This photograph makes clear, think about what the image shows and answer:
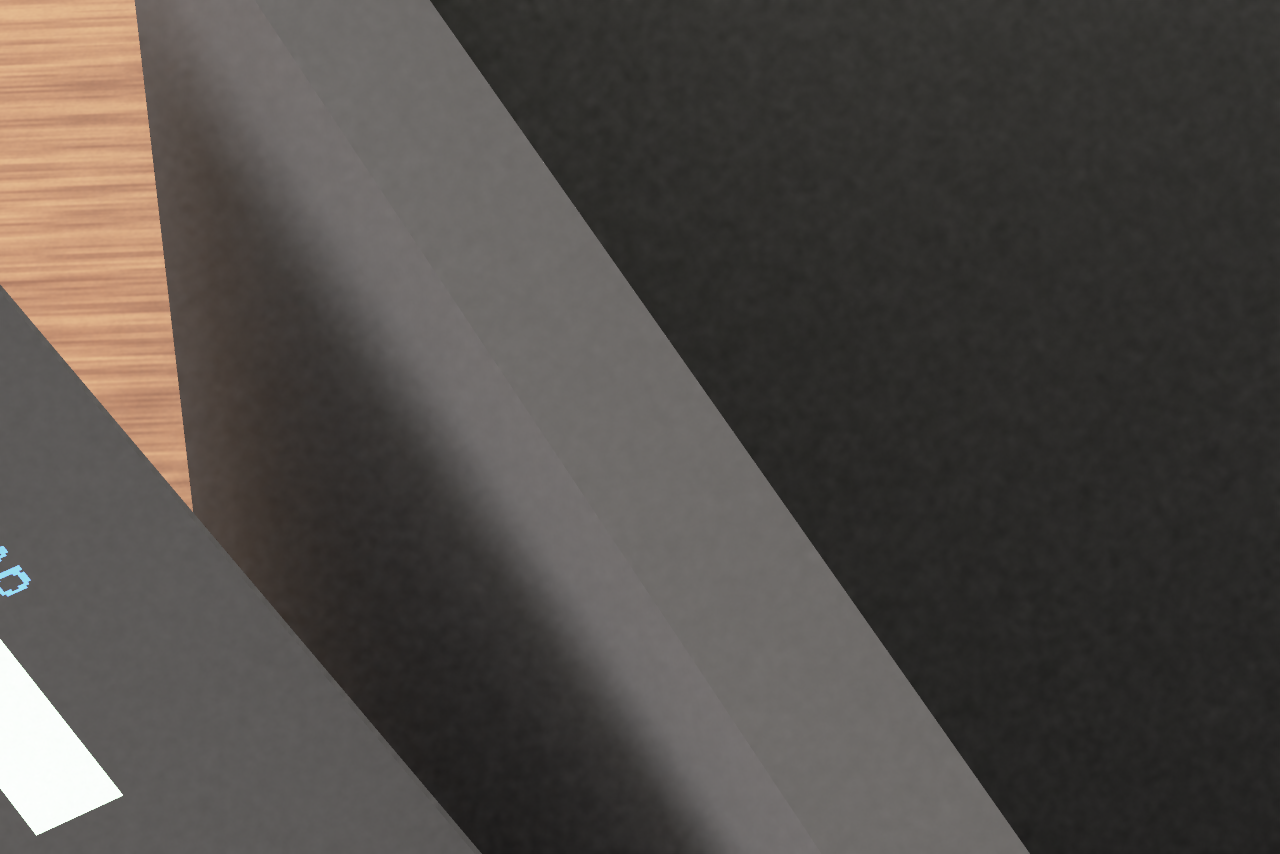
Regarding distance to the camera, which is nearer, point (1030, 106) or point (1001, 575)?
point (1030, 106)

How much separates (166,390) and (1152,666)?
0.192 meters

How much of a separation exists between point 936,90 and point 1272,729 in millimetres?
124

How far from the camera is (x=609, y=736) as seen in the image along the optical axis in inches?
17.61

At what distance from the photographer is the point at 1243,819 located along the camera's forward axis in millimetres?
657

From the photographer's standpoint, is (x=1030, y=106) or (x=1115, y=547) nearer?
(x=1030, y=106)

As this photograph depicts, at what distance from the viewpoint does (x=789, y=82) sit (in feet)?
1.795

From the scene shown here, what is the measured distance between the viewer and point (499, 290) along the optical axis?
451 mm

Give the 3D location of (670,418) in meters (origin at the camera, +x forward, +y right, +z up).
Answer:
(0.439, 0.002, 0.001)

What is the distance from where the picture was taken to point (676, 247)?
1.821 feet

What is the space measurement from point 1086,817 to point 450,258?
21.0 centimetres

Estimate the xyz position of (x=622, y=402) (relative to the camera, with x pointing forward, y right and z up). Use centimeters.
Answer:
(44.1, -0.1, 0.2)

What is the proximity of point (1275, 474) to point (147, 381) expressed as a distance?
0.210 metres

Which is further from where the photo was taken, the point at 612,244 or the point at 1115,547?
the point at 1115,547

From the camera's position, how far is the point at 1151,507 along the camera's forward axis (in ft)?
2.011

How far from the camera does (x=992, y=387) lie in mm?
589

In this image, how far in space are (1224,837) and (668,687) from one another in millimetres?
242

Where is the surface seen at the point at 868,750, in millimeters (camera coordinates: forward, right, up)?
(411, 17, -24)

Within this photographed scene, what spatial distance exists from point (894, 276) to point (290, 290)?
3.61 inches

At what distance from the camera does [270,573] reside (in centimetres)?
54.4

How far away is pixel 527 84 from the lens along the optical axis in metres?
0.532
